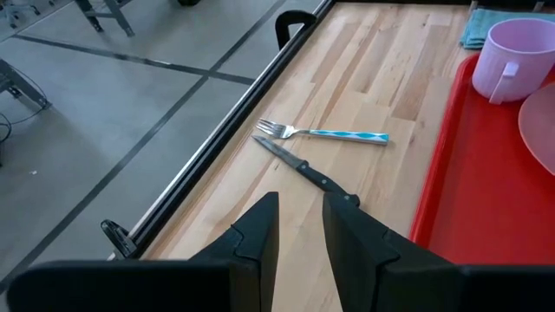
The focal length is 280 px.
After mirroring the image left-to-right, on which side of the gripper, right or left, would the pink cup sit?

left

Hit the pink cup sideways toward the farthest side edge of the frame. Which way is that, left or right?

left

